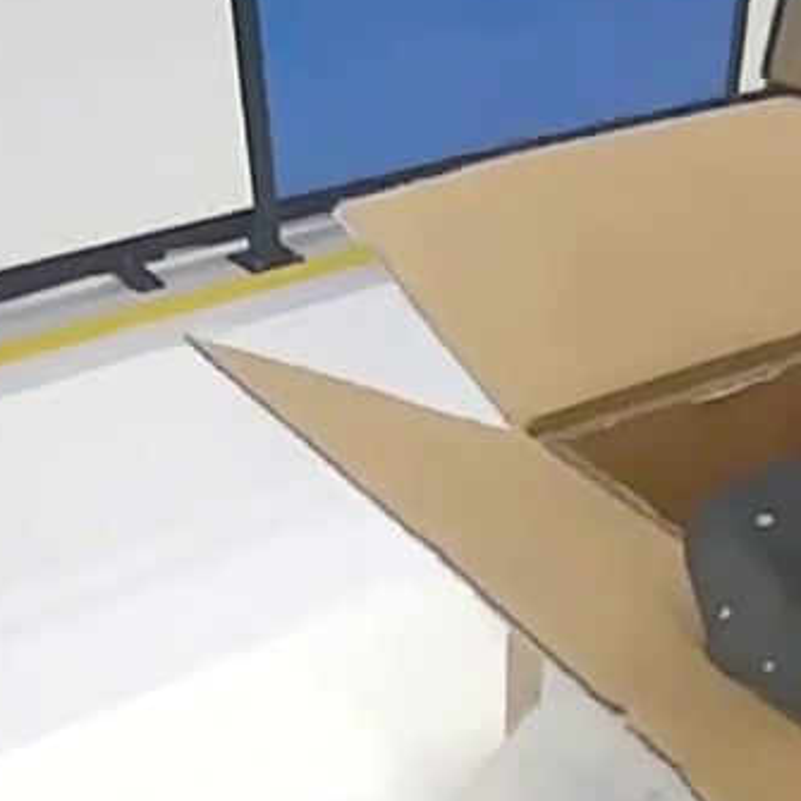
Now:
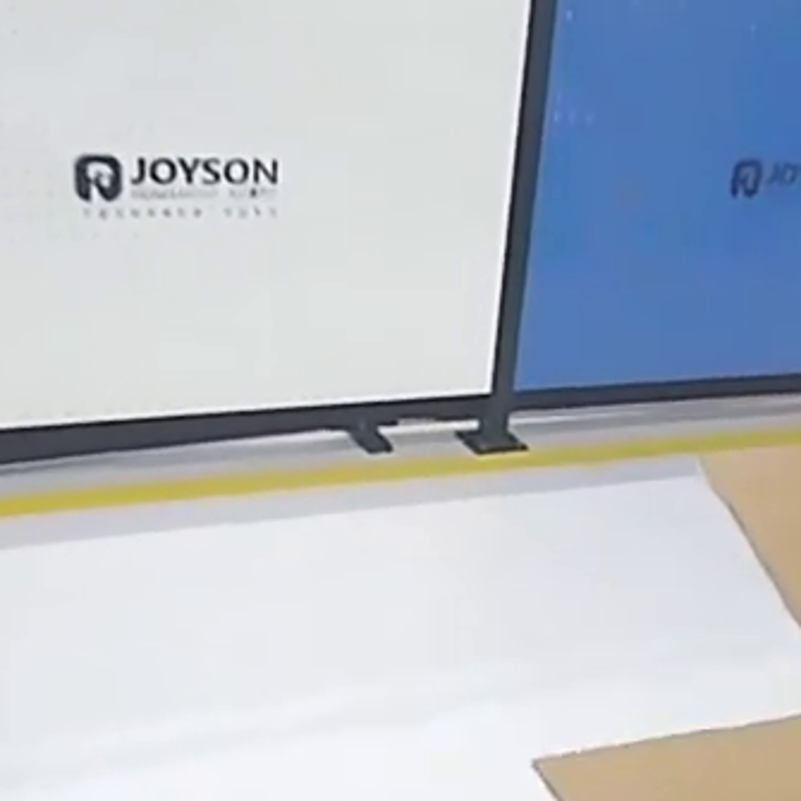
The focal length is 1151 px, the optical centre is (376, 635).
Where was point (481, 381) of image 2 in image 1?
[242, 195]
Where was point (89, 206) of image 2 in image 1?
out of view
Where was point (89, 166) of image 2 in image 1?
out of view
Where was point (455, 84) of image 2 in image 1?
out of view
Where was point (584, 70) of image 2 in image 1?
out of view
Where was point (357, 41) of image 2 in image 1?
out of view
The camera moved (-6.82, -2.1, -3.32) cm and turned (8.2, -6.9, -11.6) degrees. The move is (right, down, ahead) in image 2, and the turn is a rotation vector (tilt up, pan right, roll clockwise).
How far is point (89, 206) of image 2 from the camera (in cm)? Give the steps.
Same point in image 1: out of view, so can't triangulate
Estimated depth ≈ 221.1 cm
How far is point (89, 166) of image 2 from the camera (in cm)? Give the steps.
Same point in image 1: out of view, so can't triangulate
Estimated depth ≈ 217.3 cm
